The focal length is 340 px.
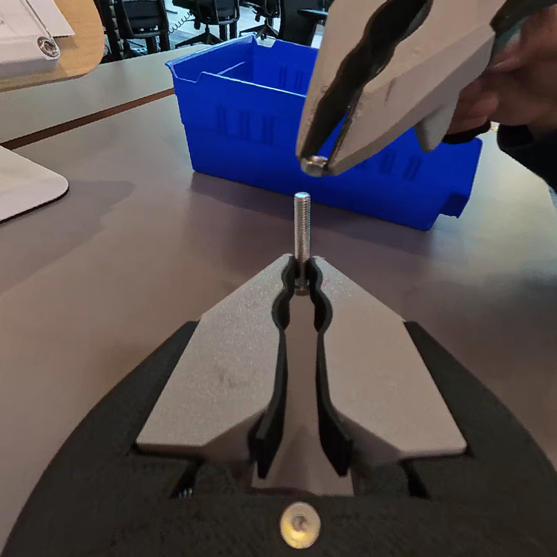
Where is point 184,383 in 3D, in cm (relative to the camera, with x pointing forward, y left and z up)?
(7.8, 2.1, -2.4)

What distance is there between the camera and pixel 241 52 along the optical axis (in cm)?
43.9

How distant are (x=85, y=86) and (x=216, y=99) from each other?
14.01 inches

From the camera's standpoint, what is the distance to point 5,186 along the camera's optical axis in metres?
0.327

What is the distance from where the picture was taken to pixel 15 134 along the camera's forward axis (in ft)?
1.346

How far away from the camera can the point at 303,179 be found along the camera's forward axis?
0.347m

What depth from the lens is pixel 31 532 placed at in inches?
2.14

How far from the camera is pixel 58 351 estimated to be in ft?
0.696

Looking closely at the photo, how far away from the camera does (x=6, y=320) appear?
0.225 metres

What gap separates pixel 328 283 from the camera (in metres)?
0.112

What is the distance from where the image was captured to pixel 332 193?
34.8 cm

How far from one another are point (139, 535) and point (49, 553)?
0.015m

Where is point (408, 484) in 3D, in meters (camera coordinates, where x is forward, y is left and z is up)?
(0.057, -0.023, -0.037)

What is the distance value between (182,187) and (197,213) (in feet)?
0.164

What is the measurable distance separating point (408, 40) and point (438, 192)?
0.725 feet

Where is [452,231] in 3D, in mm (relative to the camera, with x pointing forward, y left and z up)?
(349, -188, 49)
